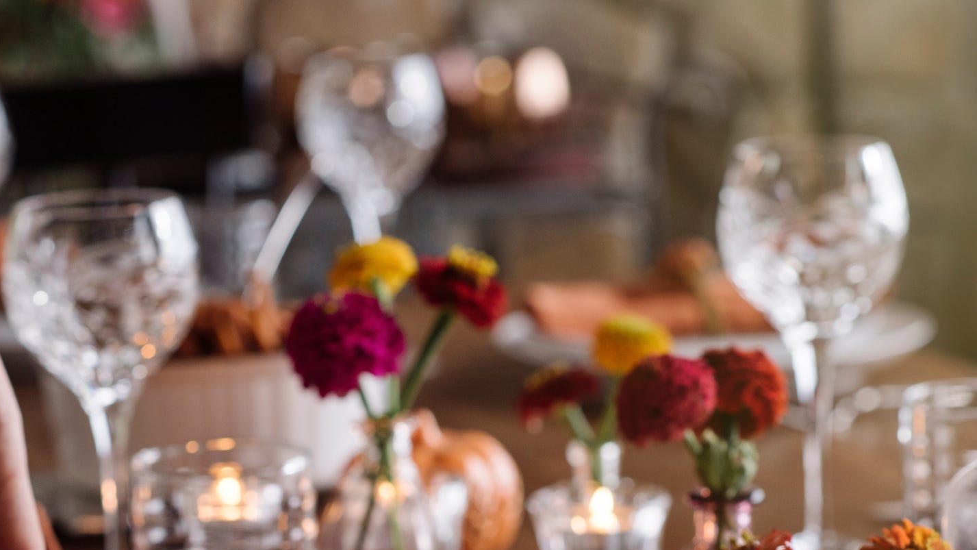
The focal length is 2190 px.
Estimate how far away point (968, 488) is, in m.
0.825
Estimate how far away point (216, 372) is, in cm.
113.1
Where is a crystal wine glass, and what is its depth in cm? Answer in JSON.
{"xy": [814, 271], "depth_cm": 105.9}
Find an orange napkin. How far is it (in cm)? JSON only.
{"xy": [650, 297], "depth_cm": 143.6}
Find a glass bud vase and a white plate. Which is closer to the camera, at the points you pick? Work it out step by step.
Glass bud vase: pixel (379, 548), depth ≈ 95.6 cm
White plate: pixel (847, 350), depth ≈ 131.5 cm
Compare the depths: 95.6 < 131.5
Answer: glass bud vase
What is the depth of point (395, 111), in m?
1.457
